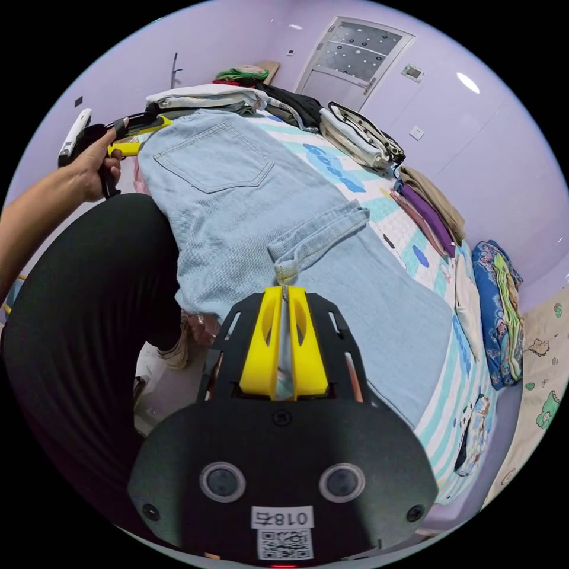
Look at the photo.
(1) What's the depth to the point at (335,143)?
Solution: 485 mm
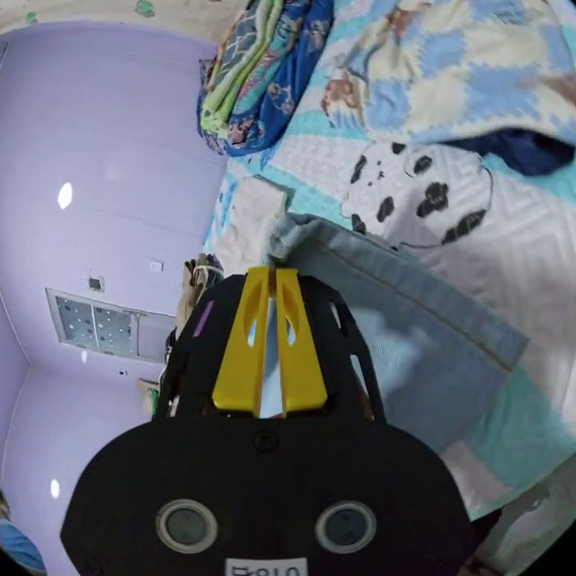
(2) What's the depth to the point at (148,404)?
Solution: 2289 mm
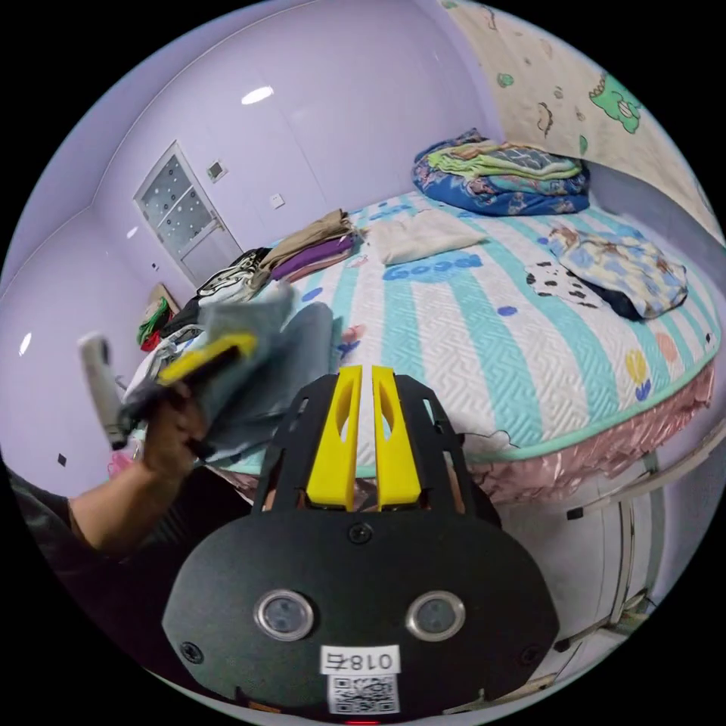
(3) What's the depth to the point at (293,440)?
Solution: 76 mm
